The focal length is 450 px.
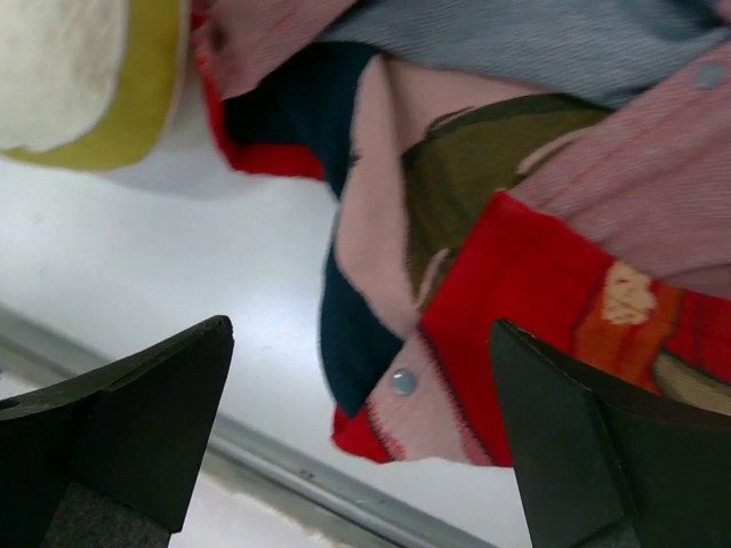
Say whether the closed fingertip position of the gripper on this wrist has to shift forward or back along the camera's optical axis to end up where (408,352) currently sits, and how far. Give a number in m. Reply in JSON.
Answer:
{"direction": "forward", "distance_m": 0.099}

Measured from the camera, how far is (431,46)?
9.48 inches

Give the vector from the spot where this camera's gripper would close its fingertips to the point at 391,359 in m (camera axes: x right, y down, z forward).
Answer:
(0.015, 0.032, 0.111)

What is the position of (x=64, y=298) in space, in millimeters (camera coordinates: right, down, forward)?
(-244, 22, 348)

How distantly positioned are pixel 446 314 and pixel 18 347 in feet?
1.173

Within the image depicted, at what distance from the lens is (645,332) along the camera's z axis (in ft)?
0.740

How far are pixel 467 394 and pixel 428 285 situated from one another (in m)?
0.062

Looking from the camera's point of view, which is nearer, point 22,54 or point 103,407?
point 103,407

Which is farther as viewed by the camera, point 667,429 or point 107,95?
point 107,95

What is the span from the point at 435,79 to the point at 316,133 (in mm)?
73

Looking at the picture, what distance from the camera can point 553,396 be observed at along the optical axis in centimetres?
9.5

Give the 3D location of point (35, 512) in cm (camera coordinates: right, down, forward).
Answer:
(-5.1, 3.6, 6.7)

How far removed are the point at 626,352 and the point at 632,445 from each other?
0.187 m

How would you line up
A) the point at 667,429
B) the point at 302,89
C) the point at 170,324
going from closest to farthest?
1. the point at 667,429
2. the point at 302,89
3. the point at 170,324

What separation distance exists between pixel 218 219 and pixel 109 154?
0.254ft

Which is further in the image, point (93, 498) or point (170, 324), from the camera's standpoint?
point (170, 324)

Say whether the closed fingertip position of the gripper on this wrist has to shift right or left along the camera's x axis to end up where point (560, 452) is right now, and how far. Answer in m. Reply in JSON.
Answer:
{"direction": "right", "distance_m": 0.044}

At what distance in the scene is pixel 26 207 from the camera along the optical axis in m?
0.349

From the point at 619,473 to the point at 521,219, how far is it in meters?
0.173

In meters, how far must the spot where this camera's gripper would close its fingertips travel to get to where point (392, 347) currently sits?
0.114

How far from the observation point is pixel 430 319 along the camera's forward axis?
0.245m

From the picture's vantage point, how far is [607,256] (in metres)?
0.224

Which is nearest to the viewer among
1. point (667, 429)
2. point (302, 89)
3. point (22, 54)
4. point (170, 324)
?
point (667, 429)

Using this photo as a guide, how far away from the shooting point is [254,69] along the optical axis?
0.241 meters

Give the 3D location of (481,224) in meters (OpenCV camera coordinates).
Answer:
(0.056, -0.024, 0.237)

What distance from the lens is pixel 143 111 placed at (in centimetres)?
23.6

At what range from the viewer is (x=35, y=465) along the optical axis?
0.065m
